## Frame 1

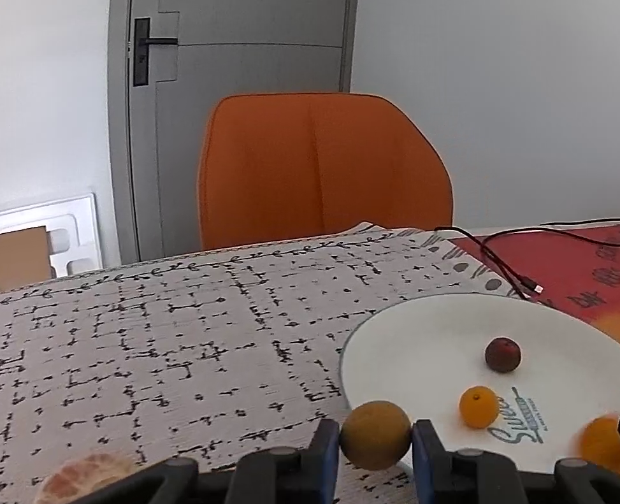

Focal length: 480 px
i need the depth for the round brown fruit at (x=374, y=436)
13.5 centimeters
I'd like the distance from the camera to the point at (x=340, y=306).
39.7 centimeters
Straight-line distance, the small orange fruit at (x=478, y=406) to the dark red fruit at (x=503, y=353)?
6.6 centimeters
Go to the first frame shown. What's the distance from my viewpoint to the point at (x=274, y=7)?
155.8 centimeters
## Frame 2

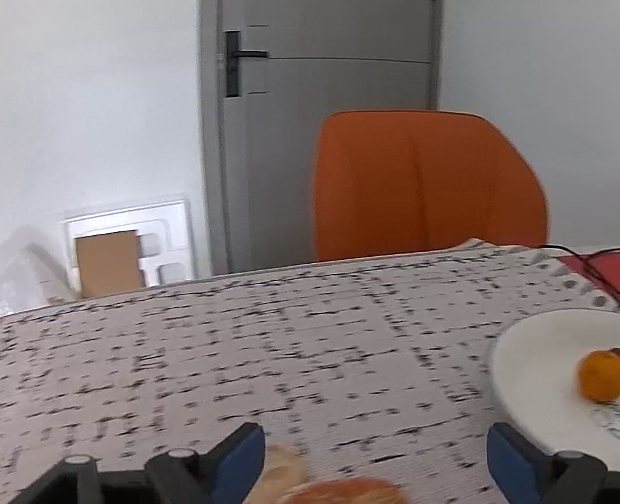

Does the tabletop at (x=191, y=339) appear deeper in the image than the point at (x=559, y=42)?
nope
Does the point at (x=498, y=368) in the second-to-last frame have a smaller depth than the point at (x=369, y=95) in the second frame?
yep
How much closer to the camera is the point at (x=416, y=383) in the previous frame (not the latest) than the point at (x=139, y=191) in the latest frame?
134.3 centimeters
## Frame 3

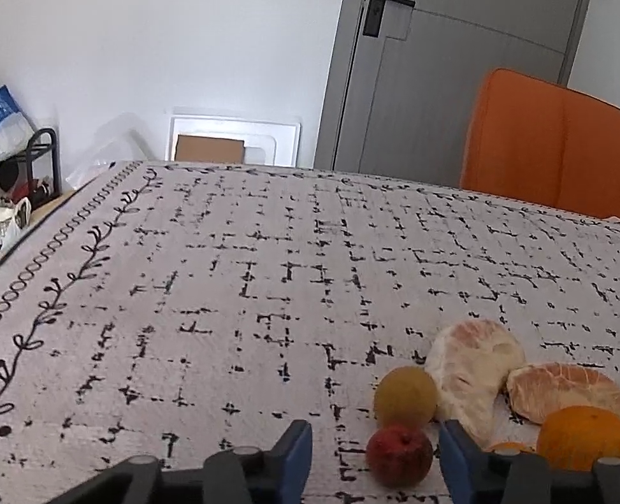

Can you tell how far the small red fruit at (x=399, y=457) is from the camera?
15.2 centimeters
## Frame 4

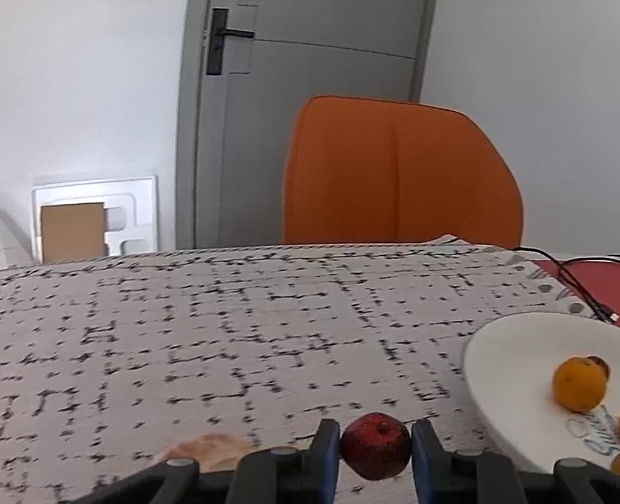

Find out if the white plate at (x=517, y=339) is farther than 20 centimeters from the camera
yep
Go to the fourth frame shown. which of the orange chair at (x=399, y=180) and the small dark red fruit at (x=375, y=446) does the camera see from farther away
the orange chair
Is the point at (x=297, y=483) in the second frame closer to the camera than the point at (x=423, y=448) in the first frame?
nope
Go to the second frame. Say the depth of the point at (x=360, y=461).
26.0 centimeters
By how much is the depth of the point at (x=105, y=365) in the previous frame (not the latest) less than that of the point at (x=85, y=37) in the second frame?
120.9 centimeters
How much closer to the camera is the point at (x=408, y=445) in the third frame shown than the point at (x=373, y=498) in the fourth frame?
6.1 centimeters
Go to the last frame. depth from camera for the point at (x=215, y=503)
8.7 centimeters
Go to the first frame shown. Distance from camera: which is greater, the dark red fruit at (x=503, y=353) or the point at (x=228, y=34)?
the point at (x=228, y=34)
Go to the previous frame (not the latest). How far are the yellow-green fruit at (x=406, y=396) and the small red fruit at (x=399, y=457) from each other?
3.3 centimeters
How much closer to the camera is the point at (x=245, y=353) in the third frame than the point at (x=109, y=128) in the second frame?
131.9 centimeters
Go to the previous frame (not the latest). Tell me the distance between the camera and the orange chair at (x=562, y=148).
77.2 centimeters
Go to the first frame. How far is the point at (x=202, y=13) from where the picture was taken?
147.1 centimeters
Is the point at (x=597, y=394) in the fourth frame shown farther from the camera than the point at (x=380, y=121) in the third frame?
nope
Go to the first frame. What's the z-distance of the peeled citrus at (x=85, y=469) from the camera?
20.9 centimeters
